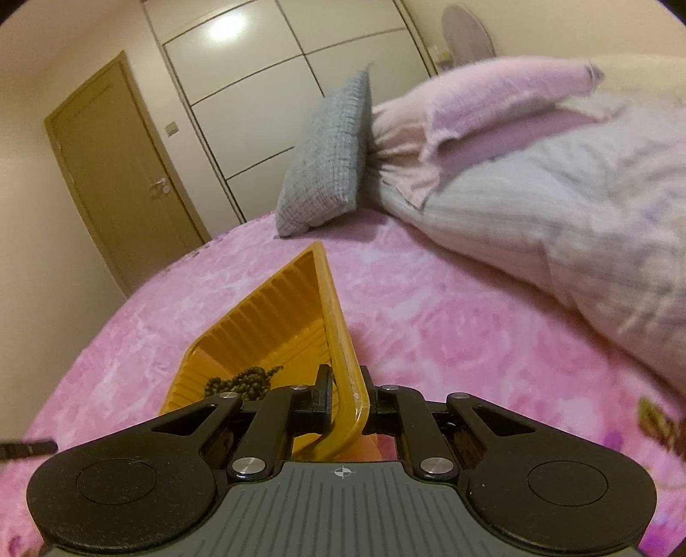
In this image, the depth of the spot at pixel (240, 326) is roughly 12.5 inches.
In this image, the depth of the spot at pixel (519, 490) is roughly 1.7 inches.
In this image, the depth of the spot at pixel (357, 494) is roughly 1.9 inches.
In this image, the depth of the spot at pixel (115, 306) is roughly 80.2 inches.
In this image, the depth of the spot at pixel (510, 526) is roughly 1.4 inches.
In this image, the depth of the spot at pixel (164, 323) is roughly 26.8 inches.
